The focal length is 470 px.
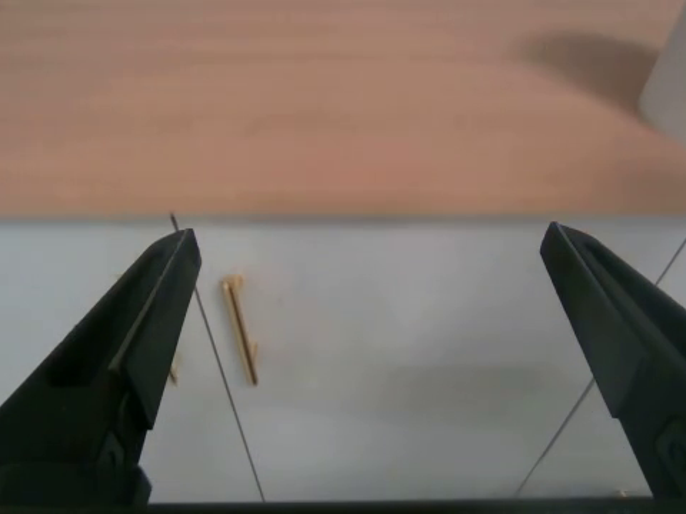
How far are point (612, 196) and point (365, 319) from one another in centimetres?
20.4

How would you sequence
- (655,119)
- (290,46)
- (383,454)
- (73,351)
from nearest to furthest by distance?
1. (73,351)
2. (655,119)
3. (290,46)
4. (383,454)

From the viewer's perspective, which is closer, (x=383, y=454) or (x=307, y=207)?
(x=307, y=207)

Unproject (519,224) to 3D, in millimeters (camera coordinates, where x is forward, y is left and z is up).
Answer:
(307, -117, 21)

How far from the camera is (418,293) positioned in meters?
0.367

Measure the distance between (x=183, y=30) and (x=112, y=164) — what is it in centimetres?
30.8

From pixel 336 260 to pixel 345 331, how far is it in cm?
9.8

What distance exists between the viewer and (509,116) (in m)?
0.379

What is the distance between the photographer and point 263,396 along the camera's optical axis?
0.497 metres

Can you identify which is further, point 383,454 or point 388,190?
point 383,454

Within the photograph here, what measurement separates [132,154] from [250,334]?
177 mm

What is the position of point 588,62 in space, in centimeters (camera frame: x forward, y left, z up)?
(47.2, -25.0, 19.9)

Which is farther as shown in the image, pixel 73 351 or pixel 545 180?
pixel 545 180

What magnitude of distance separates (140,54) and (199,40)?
70mm

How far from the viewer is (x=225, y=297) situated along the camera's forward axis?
0.369m

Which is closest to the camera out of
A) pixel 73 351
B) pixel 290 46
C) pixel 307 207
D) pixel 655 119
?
pixel 73 351

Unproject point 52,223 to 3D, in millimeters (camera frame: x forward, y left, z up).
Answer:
(303, 193, 22)

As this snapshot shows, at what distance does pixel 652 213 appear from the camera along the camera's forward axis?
11.76 inches

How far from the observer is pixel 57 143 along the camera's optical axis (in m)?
0.353

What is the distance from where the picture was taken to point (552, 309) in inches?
15.31

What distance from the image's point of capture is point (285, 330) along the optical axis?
406 millimetres

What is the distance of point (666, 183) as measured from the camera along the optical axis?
0.309m

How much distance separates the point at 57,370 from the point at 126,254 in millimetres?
271
